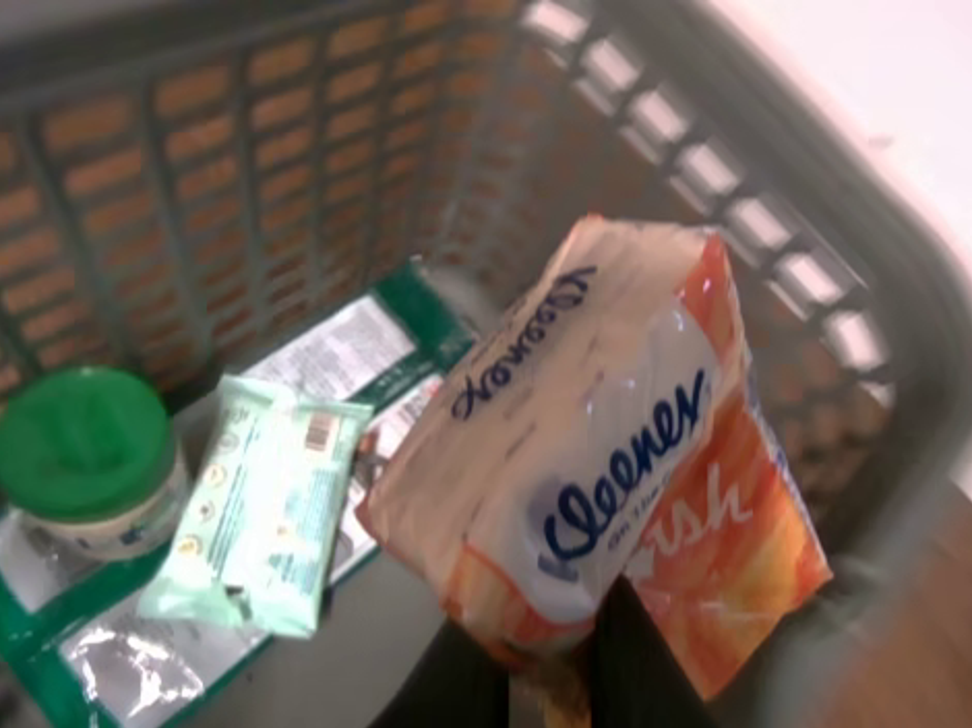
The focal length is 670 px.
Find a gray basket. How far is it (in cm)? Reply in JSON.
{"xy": [172, 166], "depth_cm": 26.5}
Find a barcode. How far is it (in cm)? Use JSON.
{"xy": [323, 422], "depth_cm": 38.8}
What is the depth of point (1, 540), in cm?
32.3
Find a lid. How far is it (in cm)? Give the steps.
Location: (79, 445)
Opposite edges: (55, 374), (103, 517)
Span in the image = sqrt((103 - 55)**2 + (517 - 374)**2) = 151 px
Actual span ~ 6.9 cm
Distance = focal length * actual span / span in the image = 670 * 6.9 / 151 = 30.6 cm
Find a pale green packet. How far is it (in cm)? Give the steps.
Location: (240, 578)
Opposite edges: (224, 626), (286, 388)
Span in the image = sqrt((286 - 224)**2 + (626 - 388)**2) = 246 px
Actual span ~ 13.1 cm
Distance = focal length * actual span / span in the image = 670 * 13.1 / 246 = 35.7 cm
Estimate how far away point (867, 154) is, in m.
0.523
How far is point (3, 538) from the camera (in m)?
0.324
